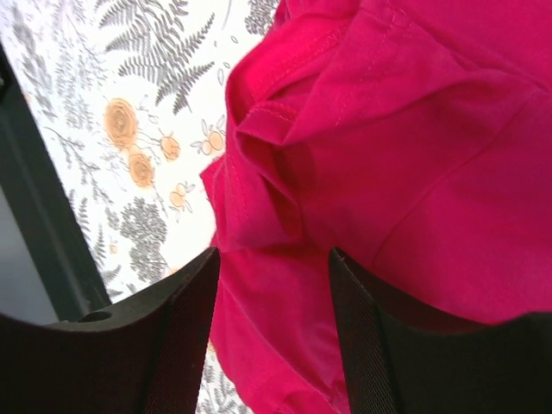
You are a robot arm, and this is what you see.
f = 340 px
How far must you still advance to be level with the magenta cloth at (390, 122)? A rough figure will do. The axial distance from the jaws to the magenta cloth at (390, 122) is 34 mm.
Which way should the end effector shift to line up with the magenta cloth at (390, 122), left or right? From the hand's current position, the magenta cloth at (390, 122) is to the right.
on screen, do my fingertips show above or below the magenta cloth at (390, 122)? In the picture, the fingertips are below the magenta cloth at (390, 122).
